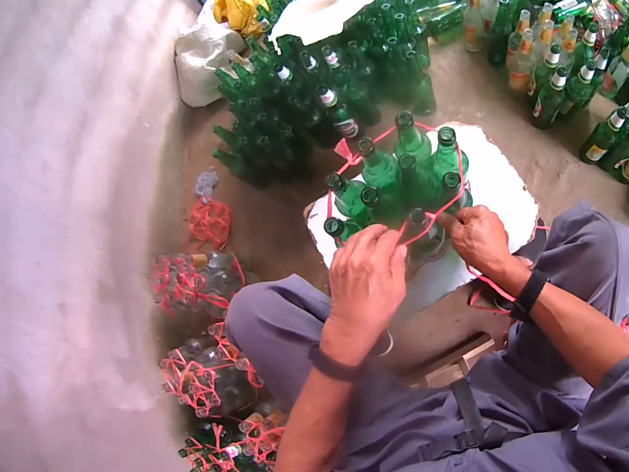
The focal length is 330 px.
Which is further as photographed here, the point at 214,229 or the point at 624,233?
the point at 214,229

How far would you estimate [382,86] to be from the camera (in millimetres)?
912

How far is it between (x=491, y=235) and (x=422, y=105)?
63.1cm

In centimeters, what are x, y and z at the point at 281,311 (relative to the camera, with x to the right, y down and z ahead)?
(-5.1, 10.9, 47.3)

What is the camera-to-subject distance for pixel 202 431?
902 mm

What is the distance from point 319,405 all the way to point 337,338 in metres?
0.084

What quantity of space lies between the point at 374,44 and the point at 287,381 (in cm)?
86.8

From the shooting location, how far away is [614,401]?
19.7cm

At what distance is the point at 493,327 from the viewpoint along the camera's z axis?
0.712 meters

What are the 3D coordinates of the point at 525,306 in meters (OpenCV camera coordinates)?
(0.246, 0.091, 0.329)

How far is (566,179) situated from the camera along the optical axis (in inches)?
27.51

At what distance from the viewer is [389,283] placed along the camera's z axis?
1.175 ft

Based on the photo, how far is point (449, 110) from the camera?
86.2 centimetres

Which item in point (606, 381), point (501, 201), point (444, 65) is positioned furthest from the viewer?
point (444, 65)

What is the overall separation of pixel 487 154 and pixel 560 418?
1.768ft

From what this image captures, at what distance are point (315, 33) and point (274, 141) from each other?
322mm

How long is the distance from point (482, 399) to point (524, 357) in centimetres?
9.0

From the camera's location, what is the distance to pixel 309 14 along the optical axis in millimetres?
777

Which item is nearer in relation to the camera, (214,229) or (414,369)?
(414,369)

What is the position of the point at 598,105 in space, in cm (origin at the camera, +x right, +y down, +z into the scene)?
(85.4, -40.1, 67.0)

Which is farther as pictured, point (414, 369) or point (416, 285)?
point (414, 369)

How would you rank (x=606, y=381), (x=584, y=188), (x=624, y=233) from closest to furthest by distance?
(x=606, y=381)
(x=624, y=233)
(x=584, y=188)

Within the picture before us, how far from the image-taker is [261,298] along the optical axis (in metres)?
0.471
